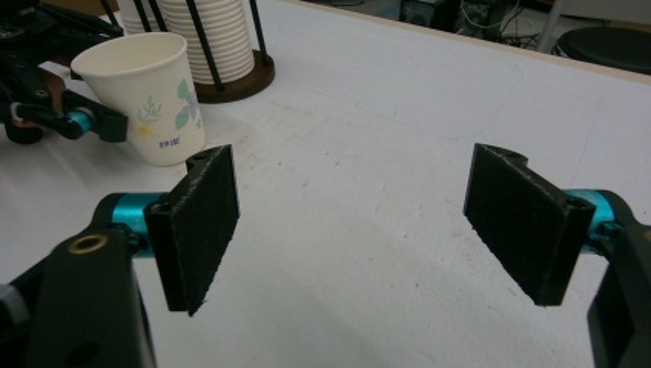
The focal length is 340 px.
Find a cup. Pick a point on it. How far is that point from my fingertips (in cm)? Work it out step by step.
Where the fingertips would meet: at (351, 203), depth ≈ 11.2 cm
Cup: at (134, 60), depth ≈ 25.4 cm
Ahead = object depth - fingertip depth = 25.4 - 11.2 = 14.2 cm
Right of the fingertips ≈ -15.5 cm
Down from the fingertips ≈ -10.1 cm
Distance = sqrt(ahead^2 + right^2 + down^2) = sqrt(14.2^2 + (-15.5)^2 + (-10.1)^2) = 23.3 cm
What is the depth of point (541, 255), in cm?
8.0
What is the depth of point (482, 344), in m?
0.159
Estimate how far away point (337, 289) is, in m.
0.183
